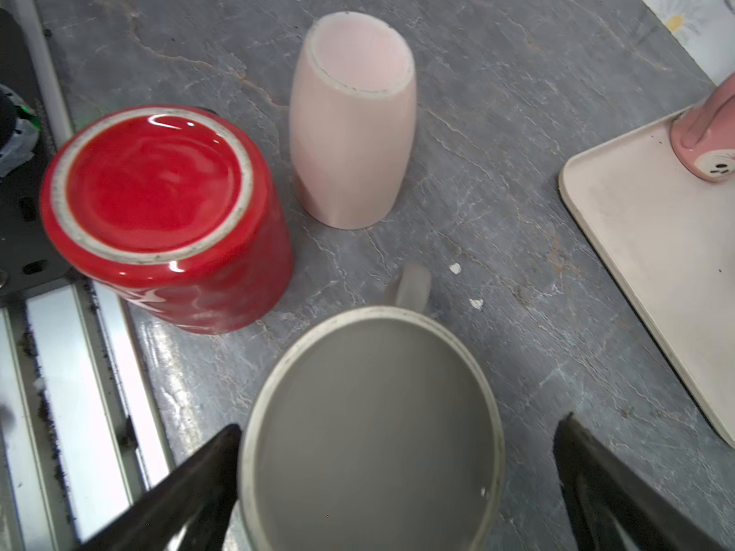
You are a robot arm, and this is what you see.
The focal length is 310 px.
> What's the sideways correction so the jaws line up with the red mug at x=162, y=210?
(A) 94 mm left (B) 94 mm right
A
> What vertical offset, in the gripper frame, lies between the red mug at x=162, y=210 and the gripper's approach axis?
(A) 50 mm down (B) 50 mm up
B
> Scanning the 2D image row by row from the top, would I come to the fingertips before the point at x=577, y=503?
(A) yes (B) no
A
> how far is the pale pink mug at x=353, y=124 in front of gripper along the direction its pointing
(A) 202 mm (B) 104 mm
B
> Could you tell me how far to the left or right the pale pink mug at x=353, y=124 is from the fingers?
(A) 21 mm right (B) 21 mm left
B
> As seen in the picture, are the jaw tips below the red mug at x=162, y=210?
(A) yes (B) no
A
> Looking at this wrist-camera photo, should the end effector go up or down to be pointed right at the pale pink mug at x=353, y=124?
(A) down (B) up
B
